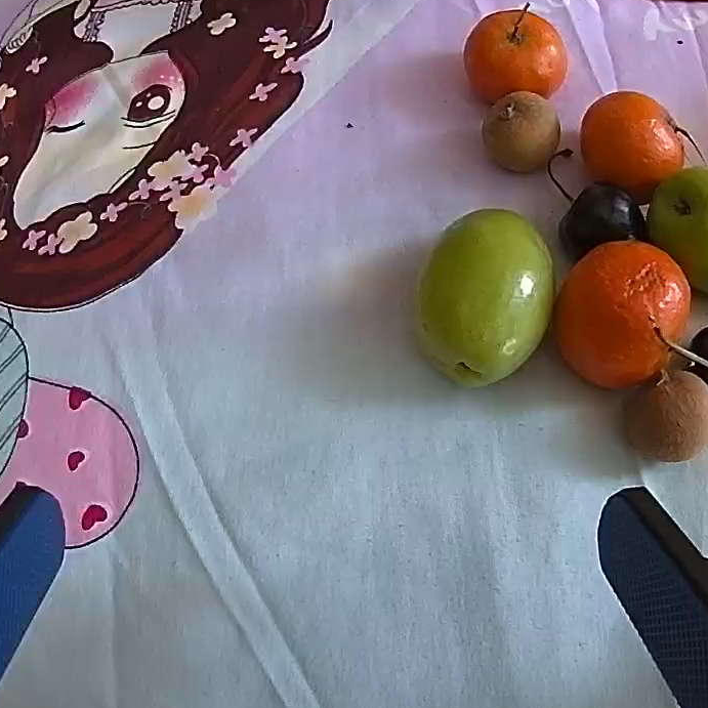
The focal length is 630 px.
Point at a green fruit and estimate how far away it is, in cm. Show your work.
Position in the image: (488, 276)
Edges: (485, 209), (485, 384)
Apparent size = 384 - 209 = 175 px
True size ≈ 4.7 cm
Depth = focal length * true size / apparent size = 630 * 4.7 / 175 = 16.9 cm
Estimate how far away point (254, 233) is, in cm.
20.7
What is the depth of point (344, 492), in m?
0.17
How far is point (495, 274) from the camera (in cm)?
15.6
